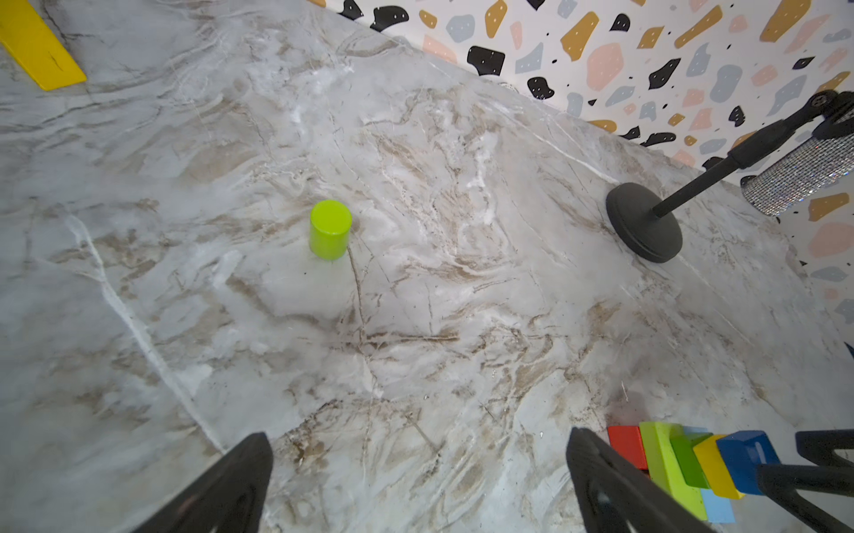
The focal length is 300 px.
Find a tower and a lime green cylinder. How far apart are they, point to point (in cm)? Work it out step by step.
Tower: pixel (670, 461), depth ≈ 22.5 cm
Lime green cylinder: pixel (330, 235), depth ≈ 21.9 cm
Offset in the image plane ≈ 29.8 cm
Depth offset = 22.5 - 21.9 = 0.6 cm
Distance = √(offset in the image plane² + depth offset²) = √(29.8² + 0.6²) = 29.8 cm
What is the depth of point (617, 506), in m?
0.071
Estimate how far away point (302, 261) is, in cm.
24.1
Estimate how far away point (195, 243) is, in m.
0.221
